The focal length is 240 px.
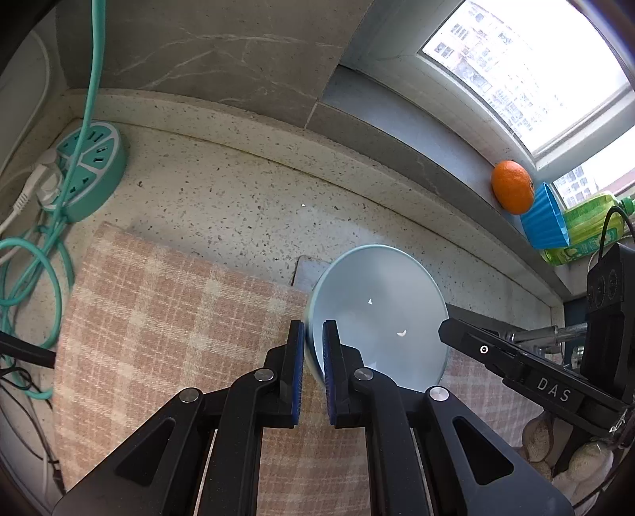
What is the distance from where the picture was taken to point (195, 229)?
20.0 centimetres

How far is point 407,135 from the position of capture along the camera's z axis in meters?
0.21

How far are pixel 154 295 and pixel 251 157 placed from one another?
0.17 metres

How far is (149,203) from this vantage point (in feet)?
0.62

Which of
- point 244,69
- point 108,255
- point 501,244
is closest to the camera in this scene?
point 108,255

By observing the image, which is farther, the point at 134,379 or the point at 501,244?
the point at 501,244

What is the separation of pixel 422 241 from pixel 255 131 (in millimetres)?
238

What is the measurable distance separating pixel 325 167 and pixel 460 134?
0.718ft

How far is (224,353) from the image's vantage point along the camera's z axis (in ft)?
0.49

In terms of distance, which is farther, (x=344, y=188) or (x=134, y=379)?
(x=344, y=188)

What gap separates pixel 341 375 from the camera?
79mm

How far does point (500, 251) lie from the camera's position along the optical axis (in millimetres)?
299

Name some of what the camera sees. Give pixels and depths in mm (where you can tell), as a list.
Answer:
- checked cloth [159,318]: 141 mm
- teal round power strip [91,171]
- pale blue bowl [381,318]: 162 mm
- green bottle [587,226]

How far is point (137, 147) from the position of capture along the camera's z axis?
197mm

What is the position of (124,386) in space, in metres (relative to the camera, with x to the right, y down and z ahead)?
(-0.131, 0.085, 0.115)

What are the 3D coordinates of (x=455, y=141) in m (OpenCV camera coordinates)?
(0.194, -0.167, 0.261)

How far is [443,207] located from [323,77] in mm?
199

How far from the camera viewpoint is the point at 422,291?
0.16 meters
